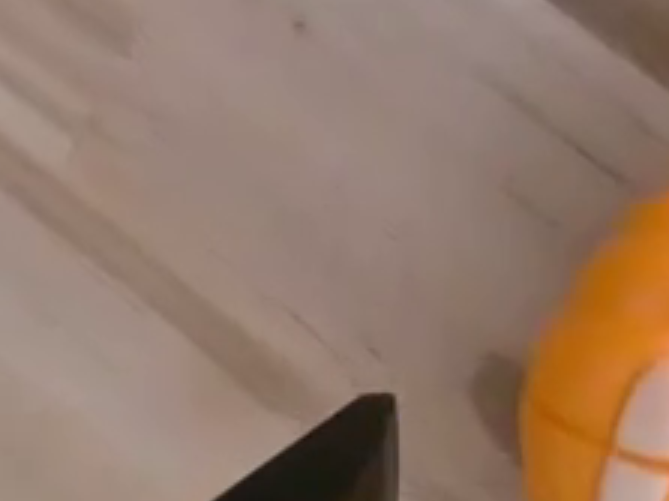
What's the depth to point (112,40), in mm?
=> 198
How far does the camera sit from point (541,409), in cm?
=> 15.2
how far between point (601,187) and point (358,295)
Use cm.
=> 5.2
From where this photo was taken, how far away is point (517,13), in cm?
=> 16.5
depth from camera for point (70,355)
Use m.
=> 0.221
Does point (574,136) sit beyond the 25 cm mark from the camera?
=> no
